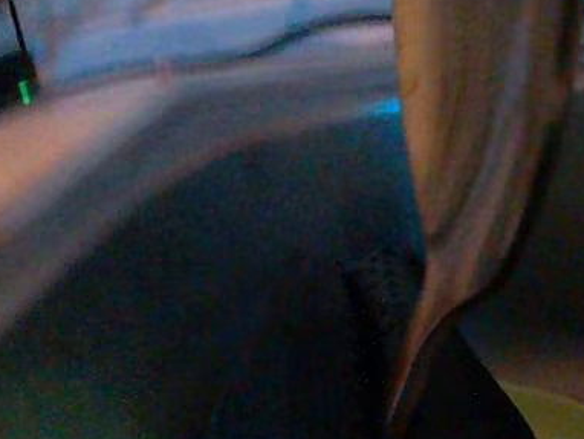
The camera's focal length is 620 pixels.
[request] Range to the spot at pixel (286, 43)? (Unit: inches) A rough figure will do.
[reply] 15 inches
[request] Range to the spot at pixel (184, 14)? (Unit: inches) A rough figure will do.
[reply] 16 inches
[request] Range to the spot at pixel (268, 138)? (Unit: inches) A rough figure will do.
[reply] 12 inches
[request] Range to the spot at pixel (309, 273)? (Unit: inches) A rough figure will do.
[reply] 3 inches
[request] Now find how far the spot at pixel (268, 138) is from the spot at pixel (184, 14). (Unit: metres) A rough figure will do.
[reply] 0.16 metres
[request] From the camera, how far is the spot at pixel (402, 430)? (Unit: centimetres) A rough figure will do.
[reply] 6 centimetres
